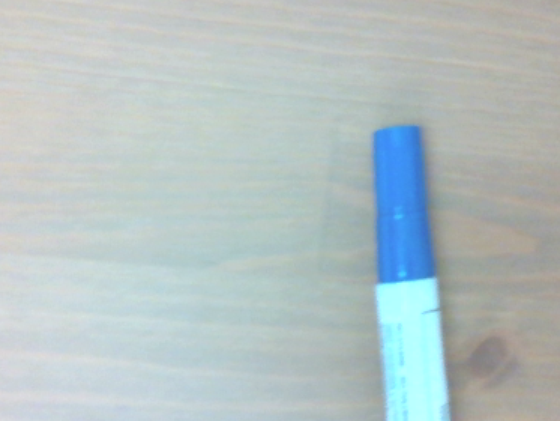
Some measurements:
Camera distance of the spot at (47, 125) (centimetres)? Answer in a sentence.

I'd say 25.8 cm.

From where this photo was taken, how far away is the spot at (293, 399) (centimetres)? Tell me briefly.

Looks like 24.8 cm.

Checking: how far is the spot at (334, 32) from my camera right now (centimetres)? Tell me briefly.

Somewhere near 25.3 cm.

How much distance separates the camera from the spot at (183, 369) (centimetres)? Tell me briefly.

25.1 cm.

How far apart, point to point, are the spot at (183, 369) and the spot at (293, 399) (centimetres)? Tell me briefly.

Just about 3.2 cm.

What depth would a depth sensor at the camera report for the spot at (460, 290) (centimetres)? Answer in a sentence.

It's 24.6 cm away.

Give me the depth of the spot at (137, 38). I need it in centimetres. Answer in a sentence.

The spot at (137, 38) sits about 25.7 cm away.

